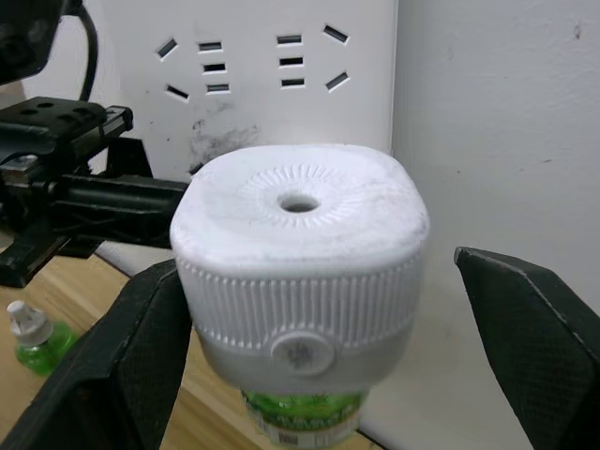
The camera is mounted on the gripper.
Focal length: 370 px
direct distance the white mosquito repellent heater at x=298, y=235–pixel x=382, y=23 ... 3.3 in
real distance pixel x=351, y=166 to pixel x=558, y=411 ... 2.6 in
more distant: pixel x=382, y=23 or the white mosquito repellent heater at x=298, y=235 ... pixel x=382, y=23
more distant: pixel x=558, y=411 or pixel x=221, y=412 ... pixel x=221, y=412
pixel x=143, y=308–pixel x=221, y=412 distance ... 10.6 in
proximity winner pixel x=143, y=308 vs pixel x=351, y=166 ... pixel x=143, y=308
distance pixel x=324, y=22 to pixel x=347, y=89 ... 0.9 in
